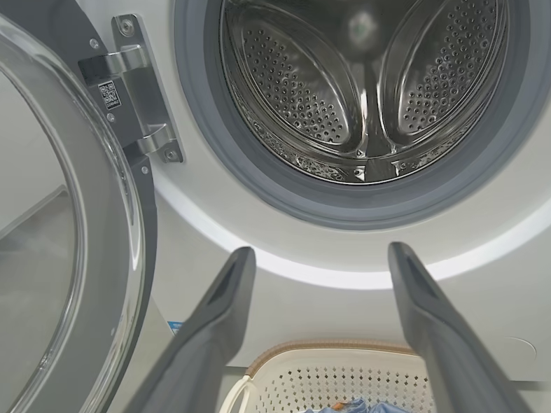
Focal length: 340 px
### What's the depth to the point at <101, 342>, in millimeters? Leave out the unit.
210

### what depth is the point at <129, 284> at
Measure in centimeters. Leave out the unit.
22.1

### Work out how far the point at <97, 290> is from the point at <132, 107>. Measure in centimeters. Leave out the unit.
18.0

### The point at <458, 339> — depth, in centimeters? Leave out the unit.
7.0

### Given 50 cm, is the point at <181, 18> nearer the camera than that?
yes

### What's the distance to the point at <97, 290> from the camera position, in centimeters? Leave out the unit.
22.8

